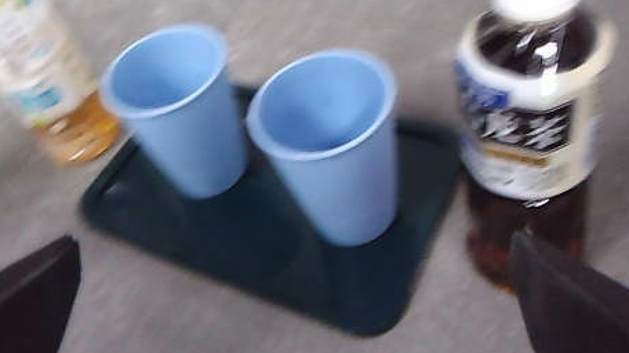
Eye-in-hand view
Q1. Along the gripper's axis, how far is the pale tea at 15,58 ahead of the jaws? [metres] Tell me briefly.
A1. Around 0.329 m forward.

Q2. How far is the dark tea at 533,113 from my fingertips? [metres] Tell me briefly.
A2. 0.161 m from the fingertips.

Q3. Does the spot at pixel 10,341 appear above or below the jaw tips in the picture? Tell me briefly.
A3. In the picture, the spot at pixel 10,341 is below the jaw tips.

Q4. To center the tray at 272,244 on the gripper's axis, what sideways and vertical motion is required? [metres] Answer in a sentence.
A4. Aligning the claw with the tray at 272,244 in the end effector's frame takes 0.016 m left and 0.173 m down.

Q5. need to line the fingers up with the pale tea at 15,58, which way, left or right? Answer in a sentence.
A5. That's left.

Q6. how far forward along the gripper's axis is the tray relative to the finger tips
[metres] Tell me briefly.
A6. Around 0.259 m forward.

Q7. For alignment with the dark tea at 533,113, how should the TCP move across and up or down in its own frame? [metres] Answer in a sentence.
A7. Move the gripper 0.095 m right and 0.022 m down.

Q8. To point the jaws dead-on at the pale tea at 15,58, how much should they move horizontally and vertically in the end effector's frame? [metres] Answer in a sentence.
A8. The alignment correction needed for the pale tea at 15,58 in the gripper frame is 0.202 m left and 0.061 m down.

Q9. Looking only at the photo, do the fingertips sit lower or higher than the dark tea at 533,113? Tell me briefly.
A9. The fingertips are lower in the photo.

